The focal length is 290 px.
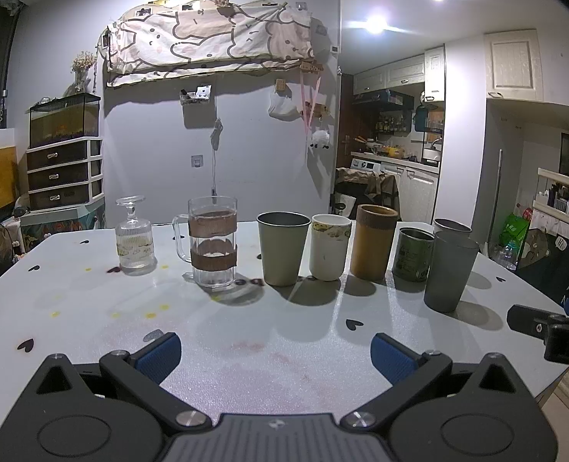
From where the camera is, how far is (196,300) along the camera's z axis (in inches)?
15.22

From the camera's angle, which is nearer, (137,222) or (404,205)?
(137,222)

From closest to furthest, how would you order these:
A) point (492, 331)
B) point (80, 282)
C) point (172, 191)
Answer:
1. point (492, 331)
2. point (80, 282)
3. point (172, 191)

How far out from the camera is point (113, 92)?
3.443 ft

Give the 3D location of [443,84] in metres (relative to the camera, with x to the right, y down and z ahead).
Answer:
(1.227, -1.186, 1.771)

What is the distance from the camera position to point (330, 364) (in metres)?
0.28

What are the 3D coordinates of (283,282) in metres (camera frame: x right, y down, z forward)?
(-0.001, 0.081, 0.443)

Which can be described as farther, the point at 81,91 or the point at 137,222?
the point at 81,91

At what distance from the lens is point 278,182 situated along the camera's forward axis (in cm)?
137.2

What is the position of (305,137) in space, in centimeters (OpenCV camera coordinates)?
(10.3, -45.3, 133.3)

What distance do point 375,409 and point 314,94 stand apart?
139.7cm

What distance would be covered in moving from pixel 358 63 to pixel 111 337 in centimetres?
339.7

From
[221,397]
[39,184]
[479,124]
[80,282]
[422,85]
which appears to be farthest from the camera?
[422,85]

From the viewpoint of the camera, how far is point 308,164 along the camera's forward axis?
1378 millimetres

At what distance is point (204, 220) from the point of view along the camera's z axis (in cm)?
40.1

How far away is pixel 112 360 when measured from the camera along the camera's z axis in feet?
0.25

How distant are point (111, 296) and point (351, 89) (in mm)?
3719

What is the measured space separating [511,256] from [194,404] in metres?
1.92

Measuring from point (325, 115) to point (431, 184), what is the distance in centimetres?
124.8

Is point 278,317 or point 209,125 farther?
point 209,125

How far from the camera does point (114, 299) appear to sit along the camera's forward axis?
36.5cm

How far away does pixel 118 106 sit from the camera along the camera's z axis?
3.539ft

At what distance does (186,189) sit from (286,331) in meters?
1.10
